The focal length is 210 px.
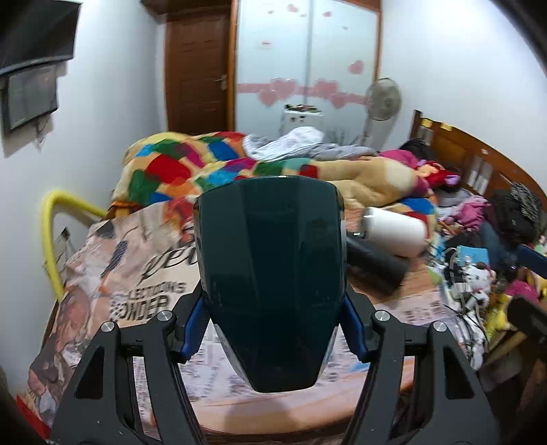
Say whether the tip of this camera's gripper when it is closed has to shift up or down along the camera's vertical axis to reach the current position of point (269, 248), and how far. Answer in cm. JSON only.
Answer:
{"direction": "up", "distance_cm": 2.5}

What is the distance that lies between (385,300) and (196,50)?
294.5cm

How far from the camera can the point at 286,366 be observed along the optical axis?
0.256 feet

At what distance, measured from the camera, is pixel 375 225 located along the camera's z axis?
0.36m

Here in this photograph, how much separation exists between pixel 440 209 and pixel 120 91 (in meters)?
2.59

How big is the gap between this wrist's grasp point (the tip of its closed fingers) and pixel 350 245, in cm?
24.3

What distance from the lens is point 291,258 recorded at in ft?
0.25

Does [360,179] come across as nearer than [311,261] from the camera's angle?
No

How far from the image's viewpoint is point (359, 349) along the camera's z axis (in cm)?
6.2

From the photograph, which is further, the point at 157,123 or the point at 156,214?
the point at 157,123

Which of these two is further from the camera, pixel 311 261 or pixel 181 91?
pixel 181 91

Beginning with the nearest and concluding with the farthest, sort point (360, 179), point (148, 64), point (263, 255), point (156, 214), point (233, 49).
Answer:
1. point (263, 255)
2. point (156, 214)
3. point (360, 179)
4. point (233, 49)
5. point (148, 64)

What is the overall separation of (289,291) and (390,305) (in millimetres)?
326

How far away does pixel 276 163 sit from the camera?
0.85 meters

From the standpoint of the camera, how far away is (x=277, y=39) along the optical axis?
1.48 meters

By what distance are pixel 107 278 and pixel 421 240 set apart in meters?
0.69

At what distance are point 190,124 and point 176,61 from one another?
932mm

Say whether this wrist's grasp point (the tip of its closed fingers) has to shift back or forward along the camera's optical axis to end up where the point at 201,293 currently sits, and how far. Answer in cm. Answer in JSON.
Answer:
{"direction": "back", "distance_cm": 4.1}

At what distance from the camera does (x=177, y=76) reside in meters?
2.00

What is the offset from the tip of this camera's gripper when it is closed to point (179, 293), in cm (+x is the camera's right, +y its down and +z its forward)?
(-16.0, 8.8, 18.7)

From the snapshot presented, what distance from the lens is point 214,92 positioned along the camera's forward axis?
7.288ft

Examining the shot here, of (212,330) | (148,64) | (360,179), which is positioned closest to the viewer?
(212,330)

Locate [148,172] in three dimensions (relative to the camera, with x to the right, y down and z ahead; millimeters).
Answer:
(-443, -170, 637)

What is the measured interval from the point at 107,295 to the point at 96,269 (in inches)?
3.57

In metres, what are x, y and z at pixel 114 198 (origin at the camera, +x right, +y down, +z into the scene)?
(-0.641, -0.088, 0.663)

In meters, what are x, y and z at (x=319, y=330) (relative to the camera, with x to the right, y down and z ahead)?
(0.019, 0.045, 0.077)

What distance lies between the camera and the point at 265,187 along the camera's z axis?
0.08 metres
